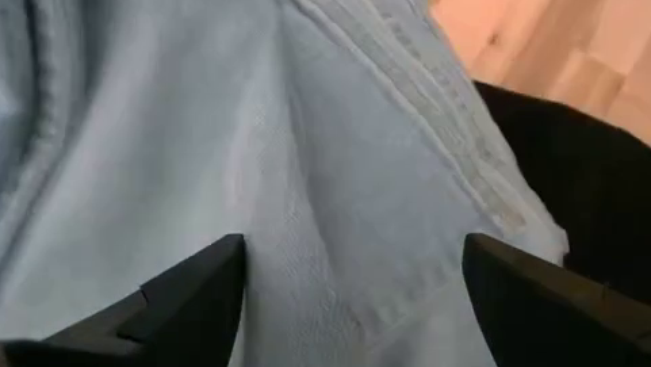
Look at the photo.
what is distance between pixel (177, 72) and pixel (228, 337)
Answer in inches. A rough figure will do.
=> 4
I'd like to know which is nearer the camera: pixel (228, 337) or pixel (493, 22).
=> pixel (228, 337)
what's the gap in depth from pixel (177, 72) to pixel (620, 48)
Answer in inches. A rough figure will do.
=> 8
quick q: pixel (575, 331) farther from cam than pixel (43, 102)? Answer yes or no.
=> No.
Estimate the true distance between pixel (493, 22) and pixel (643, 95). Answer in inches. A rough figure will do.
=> 5
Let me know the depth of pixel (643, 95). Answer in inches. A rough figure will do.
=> 13
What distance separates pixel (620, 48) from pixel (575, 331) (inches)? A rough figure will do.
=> 14
